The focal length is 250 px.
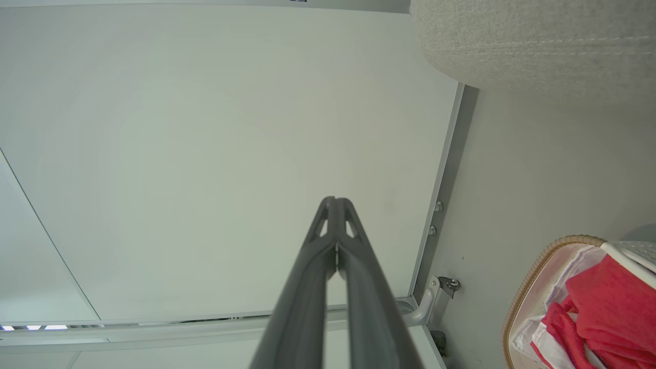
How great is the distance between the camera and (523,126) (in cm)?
53.7

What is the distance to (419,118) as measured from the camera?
66.5cm

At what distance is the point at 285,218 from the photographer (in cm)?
76.4

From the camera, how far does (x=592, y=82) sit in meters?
0.153

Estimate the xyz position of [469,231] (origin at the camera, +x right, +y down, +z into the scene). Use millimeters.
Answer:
(418, 138, 728)

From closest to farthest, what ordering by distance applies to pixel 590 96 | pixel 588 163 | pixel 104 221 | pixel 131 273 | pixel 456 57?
1. pixel 590 96
2. pixel 456 57
3. pixel 588 163
4. pixel 104 221
5. pixel 131 273

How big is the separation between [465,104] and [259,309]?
3.213 feet

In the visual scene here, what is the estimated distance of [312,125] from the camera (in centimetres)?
64.7

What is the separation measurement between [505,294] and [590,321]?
15.02 inches

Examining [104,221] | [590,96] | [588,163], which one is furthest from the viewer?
[104,221]

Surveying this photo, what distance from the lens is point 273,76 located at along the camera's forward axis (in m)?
0.585

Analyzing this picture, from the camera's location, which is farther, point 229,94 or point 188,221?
point 188,221

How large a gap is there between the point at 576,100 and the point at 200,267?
0.938m

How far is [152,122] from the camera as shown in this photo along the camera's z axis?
1.969 ft

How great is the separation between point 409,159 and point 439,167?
99mm

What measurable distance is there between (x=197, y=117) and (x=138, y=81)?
0.465 ft

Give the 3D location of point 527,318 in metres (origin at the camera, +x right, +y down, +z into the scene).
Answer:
(0.329, 0.221, 0.398)

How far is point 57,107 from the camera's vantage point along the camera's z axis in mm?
559

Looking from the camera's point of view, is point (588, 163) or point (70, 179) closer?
point (588, 163)

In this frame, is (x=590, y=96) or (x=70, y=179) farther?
(x=70, y=179)

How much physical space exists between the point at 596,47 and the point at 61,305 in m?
1.381

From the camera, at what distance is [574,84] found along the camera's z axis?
0.548 feet

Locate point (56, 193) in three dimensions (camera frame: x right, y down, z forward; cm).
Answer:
(-73.5, 2.7, 65.1)
